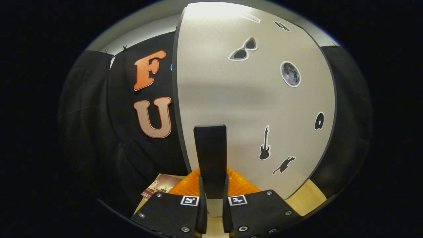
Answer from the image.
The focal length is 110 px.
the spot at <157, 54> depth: 48 cm.
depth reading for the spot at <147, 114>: 60 cm.
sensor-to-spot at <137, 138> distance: 65 cm.
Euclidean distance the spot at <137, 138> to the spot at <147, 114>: 25 cm.
